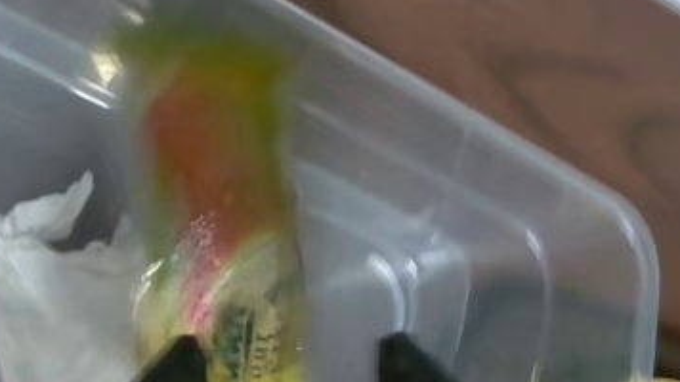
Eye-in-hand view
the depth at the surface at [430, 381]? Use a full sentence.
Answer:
The surface at [430, 381] appears at a camera distance of 7.9 centimeters.
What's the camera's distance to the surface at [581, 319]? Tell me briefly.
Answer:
The surface at [581, 319] sits 30.6 centimeters from the camera.
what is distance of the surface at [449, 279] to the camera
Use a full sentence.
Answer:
The camera sees the surface at [449, 279] at a depth of 26.9 centimeters.
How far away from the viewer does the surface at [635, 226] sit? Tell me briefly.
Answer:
The scene depth at the surface at [635, 226] is 33.8 centimeters.
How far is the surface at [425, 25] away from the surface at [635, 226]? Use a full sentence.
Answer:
Going straight from the surface at [425, 25] to the surface at [635, 226] covers 15.3 centimeters.
